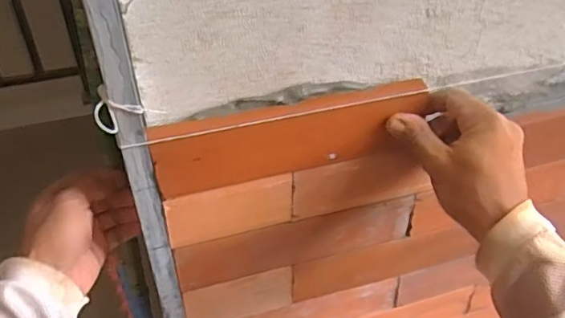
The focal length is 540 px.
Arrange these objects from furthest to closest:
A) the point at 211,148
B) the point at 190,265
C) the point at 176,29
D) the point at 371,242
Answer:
the point at 371,242, the point at 190,265, the point at 211,148, the point at 176,29

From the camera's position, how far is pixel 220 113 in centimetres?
42.1

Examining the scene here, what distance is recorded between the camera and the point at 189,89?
408 millimetres

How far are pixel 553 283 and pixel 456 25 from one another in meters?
0.21

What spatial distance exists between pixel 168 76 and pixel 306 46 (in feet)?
0.35

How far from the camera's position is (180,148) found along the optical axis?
0.41 m

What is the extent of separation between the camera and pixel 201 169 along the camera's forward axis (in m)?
0.42

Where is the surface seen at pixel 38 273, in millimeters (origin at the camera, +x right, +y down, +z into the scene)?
(-181, 85, 404)

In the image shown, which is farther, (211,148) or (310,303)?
(310,303)

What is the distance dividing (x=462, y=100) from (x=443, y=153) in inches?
1.79

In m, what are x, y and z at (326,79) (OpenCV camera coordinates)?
(0.035, -0.064, 0.440)

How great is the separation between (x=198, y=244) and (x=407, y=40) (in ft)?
0.82

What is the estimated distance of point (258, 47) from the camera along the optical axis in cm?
40.4

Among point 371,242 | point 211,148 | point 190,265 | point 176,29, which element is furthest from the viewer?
point 371,242

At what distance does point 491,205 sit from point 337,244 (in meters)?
0.18

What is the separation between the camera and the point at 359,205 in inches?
20.15

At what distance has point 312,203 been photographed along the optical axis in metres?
0.49

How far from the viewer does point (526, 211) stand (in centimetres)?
39.7

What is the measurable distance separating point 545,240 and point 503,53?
18.1 cm

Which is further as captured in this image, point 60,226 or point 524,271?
point 60,226

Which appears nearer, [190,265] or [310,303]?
[190,265]

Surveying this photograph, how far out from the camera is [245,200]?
463 mm

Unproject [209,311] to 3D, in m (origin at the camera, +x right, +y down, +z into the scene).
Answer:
(-0.074, 0.155, 0.551)
